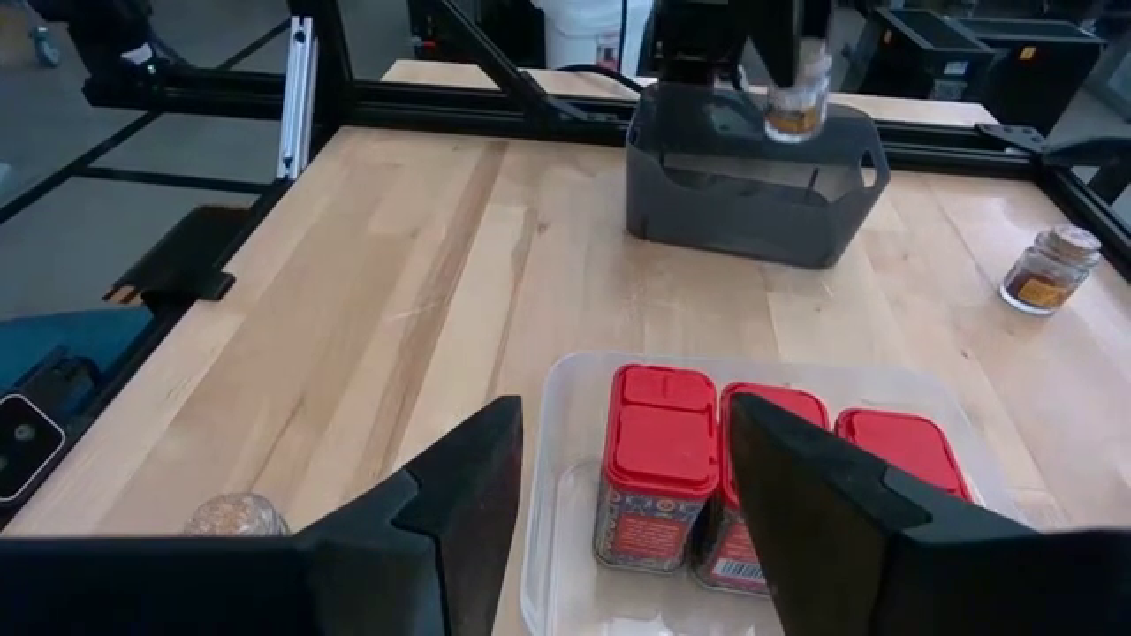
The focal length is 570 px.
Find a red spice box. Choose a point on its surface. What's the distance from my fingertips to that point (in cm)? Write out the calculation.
Where the fingertips would meet: pixel (621, 416), depth: about 10.9 cm
Red spice box: pixel (661, 435), depth: about 24.2 cm
Forward = object depth - fingertip depth = 24.2 - 10.9 = 13.3 cm
Right of the fingertips: about 3.0 cm
Down from the fingertips: about 3.1 cm
Straight-line distance = sqrt(forward^2 + right^2 + down^2) = sqrt(13.3^2 + 3.0^2 + 3.1^2) = 14.0 cm
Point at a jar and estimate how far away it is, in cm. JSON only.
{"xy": [1054, 265], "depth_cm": 40.9}
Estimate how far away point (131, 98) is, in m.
0.624
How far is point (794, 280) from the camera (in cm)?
45.4
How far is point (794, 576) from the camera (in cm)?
8.0
